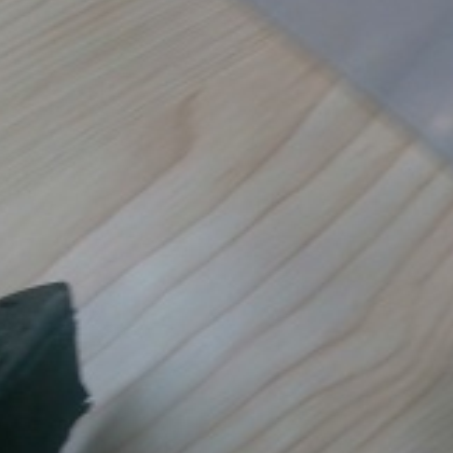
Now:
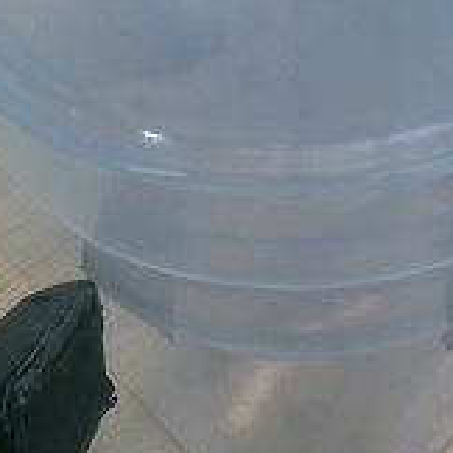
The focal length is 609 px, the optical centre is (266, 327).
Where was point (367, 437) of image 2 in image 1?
out of view
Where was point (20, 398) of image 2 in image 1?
on the gripper
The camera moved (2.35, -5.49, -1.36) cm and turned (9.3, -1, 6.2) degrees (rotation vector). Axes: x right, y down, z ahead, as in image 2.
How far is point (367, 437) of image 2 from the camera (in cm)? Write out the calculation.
Match in image 1: out of view, so can't triangulate
Depth ≈ 14.4 cm
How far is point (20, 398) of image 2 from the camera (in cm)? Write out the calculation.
Match in image 1: it moves with the camera, so can't triangulate
Depth ≈ 7.2 cm
